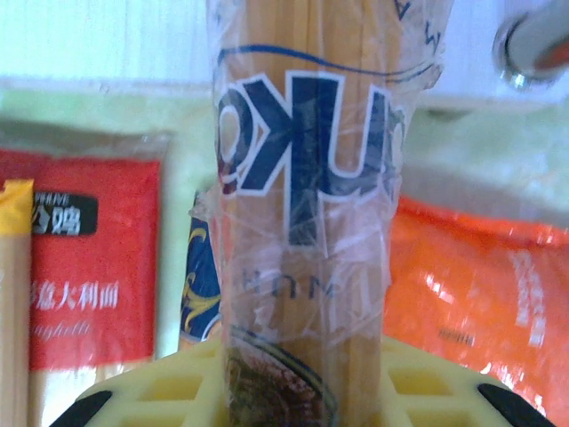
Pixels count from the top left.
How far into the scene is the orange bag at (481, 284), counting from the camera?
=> The depth is 6.2 in.
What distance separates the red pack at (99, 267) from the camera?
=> 6.5 in.
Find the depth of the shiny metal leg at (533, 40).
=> 5.0 in.
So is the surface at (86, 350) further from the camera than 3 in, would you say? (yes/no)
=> yes
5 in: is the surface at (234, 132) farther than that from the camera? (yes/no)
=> no
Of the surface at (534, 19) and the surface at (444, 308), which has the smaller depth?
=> Closer: the surface at (534, 19)
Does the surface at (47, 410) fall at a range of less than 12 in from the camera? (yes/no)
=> yes
